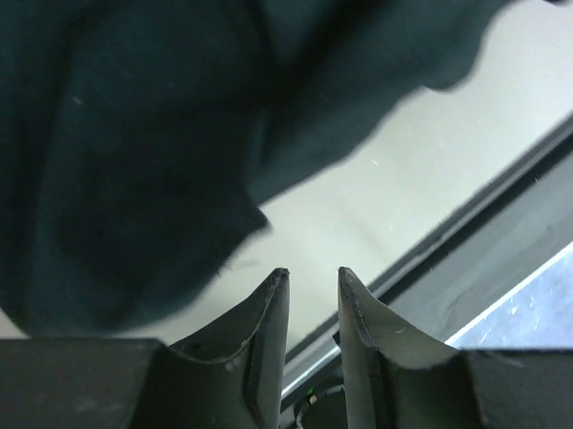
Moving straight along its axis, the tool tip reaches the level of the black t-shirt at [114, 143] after 6 cm.
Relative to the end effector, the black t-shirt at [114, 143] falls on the left.
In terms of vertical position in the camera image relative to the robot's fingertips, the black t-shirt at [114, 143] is further up.
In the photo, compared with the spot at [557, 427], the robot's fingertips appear higher.
